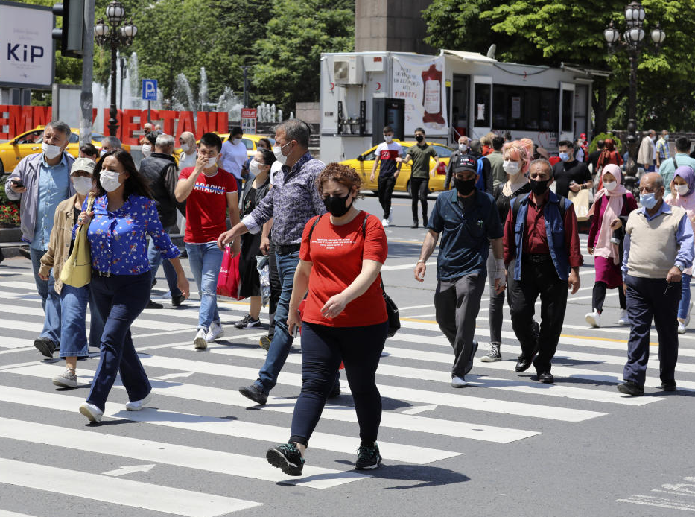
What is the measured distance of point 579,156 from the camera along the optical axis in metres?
38.7

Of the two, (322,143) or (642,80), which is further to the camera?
(642,80)

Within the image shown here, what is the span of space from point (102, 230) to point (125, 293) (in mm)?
450

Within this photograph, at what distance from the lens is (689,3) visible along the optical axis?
51.7 m

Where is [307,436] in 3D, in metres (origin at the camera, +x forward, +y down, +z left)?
(6.44, 0.96, 0.22)

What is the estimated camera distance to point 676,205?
1282 centimetres

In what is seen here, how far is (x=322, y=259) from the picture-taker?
6558 mm

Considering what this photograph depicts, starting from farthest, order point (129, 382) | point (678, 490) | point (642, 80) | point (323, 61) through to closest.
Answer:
point (642, 80), point (323, 61), point (129, 382), point (678, 490)

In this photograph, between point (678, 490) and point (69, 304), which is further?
point (69, 304)

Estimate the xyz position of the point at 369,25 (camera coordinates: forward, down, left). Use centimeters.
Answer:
(5299, -1031, -96)

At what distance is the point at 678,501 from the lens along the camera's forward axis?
6.14 metres

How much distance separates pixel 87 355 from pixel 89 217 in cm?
184

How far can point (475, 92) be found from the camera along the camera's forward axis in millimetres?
39032

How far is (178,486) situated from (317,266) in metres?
1.40

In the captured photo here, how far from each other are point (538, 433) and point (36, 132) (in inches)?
1248

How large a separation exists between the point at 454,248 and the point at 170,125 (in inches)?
1410

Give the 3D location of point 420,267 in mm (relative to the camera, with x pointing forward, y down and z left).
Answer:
(9399, 67, -573)

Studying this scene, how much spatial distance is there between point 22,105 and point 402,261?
89.9 feet

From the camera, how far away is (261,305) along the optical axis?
1237 centimetres

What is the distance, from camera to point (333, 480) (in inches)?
257

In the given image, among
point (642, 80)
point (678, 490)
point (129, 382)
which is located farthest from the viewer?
point (642, 80)

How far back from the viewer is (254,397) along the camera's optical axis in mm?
8422
